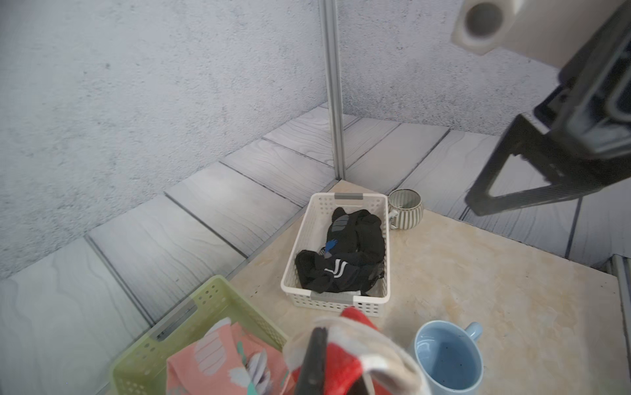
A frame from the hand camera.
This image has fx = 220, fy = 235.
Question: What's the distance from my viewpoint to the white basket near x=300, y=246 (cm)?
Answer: 52.2 cm

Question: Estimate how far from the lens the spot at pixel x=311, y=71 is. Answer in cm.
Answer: 61.7 cm

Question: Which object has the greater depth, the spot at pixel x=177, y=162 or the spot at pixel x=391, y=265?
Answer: the spot at pixel x=391, y=265

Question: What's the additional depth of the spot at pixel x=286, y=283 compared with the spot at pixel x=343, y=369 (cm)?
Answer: 37.5 cm

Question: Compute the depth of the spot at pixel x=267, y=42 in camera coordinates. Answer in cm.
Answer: 49.4 cm

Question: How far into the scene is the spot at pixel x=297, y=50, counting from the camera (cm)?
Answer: 56.0 cm

